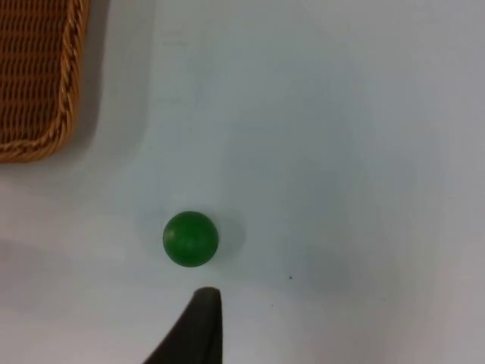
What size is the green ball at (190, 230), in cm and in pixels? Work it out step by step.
Physical size ≈ 4.3 cm
Opposite edges: (190, 211), (190, 267)
Size in the image = 267 - 211 = 56 px
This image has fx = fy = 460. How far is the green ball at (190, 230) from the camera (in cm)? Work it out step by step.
Depth = focal length · physical size / size in the image = 460 · 4.3 / 56 = 35.3 cm
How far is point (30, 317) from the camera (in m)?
0.371
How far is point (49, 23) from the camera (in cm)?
45.0
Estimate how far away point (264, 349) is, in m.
0.352
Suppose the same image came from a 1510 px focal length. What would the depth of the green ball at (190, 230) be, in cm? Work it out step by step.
Depth = focal length · physical size / size in the image = 1510 · 4.3 / 56 = 115.9 cm
